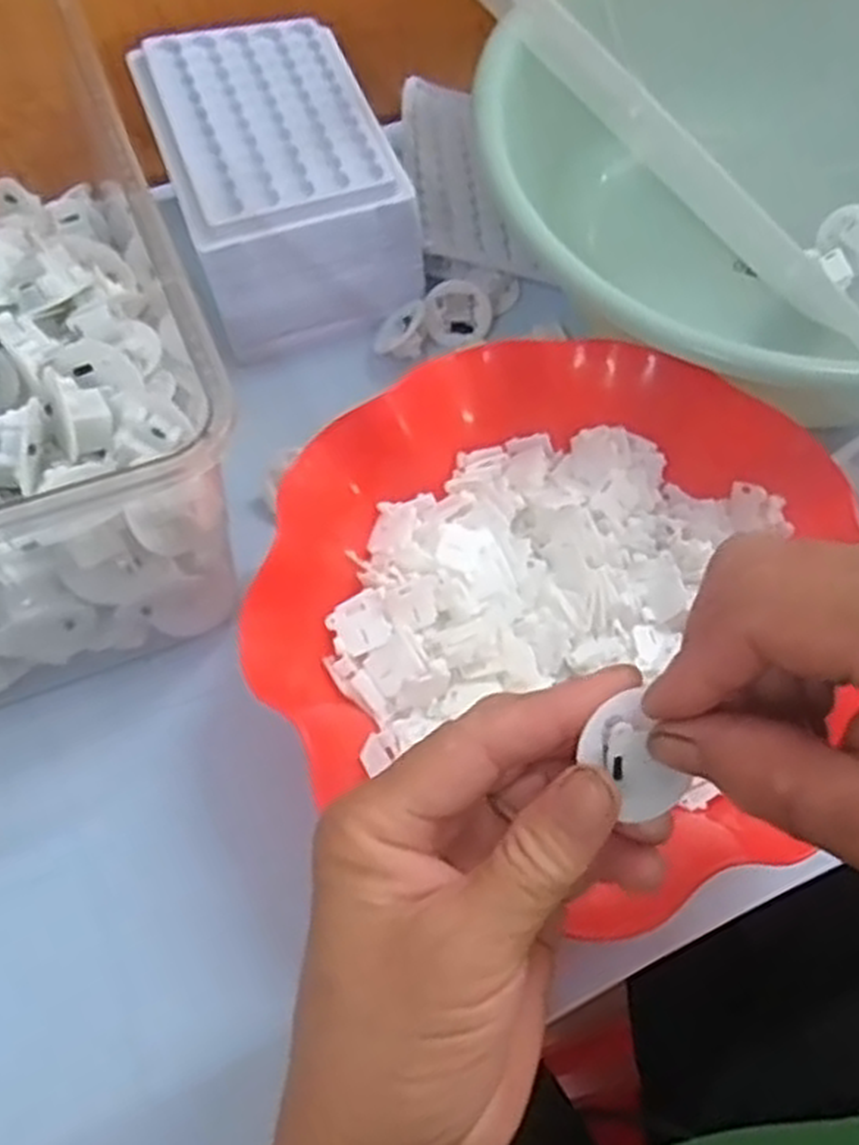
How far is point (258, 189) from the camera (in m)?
0.417
